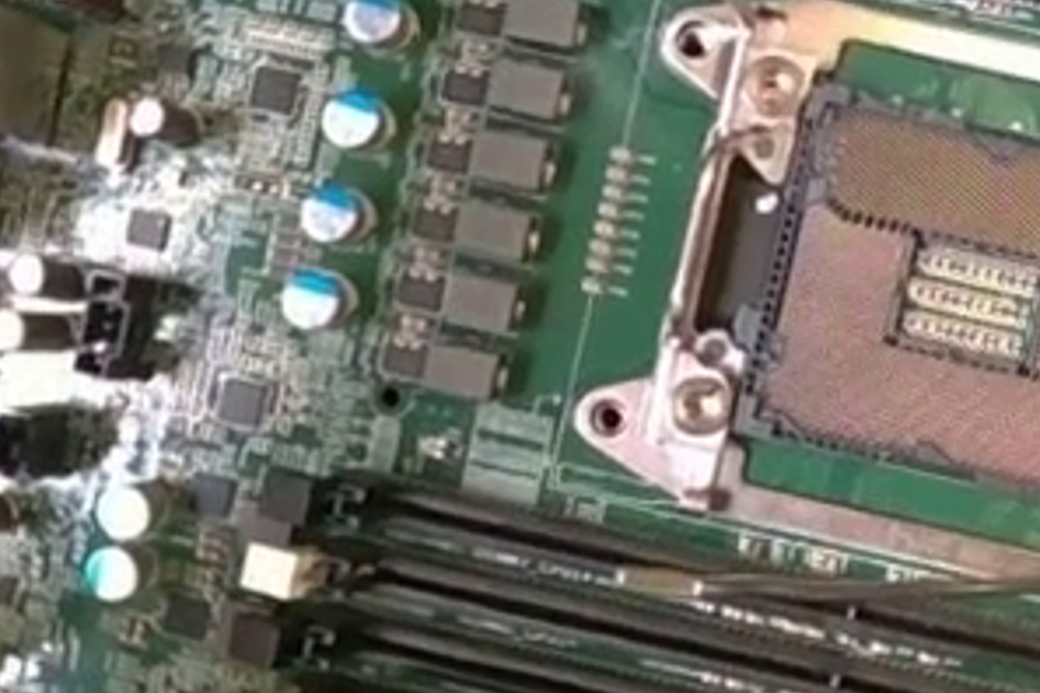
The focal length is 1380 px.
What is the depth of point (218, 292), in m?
0.205
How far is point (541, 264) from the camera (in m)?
0.203
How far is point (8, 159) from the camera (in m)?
0.205
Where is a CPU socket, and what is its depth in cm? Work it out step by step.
Pixel: (926, 292)
Edges: (919, 562), (1037, 43)
Span in pixels = √((1037 - 919)² + (562 - 43)²) = 532 px
Real span ≈ 7.7 cm
Distance from the camera = focal length × real span / span in pixels = 1380 × 7.7 / 532 = 20.0 cm
